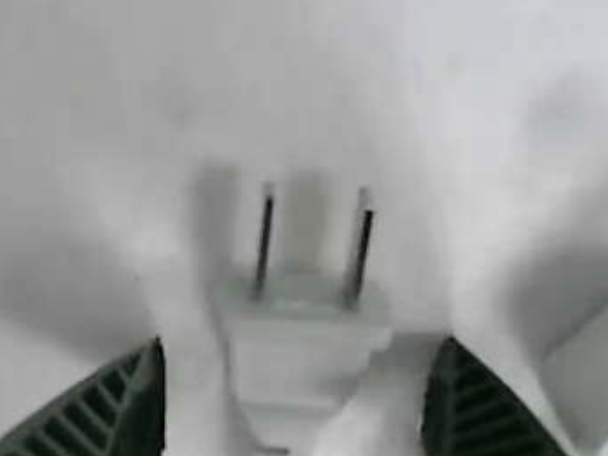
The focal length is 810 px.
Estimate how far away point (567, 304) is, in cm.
13.0
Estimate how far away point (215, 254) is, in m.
0.127
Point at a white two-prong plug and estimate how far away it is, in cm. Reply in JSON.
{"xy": [306, 331], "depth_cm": 12.0}
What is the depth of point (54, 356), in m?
0.136
